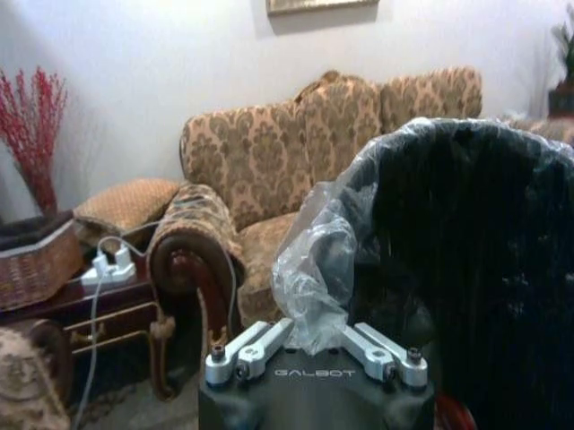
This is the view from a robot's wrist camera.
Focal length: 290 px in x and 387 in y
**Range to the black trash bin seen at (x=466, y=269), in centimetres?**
Depth: 24.0 centimetres.

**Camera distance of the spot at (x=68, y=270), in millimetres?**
I'd estimate 1328 millimetres.

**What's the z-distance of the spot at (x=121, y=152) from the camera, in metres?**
About 1.913 metres.

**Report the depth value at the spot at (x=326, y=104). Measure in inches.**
It's about 73.9 inches away.

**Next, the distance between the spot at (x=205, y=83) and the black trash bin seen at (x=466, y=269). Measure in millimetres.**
Around 1977 millimetres.

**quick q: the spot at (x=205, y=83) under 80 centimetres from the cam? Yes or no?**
no

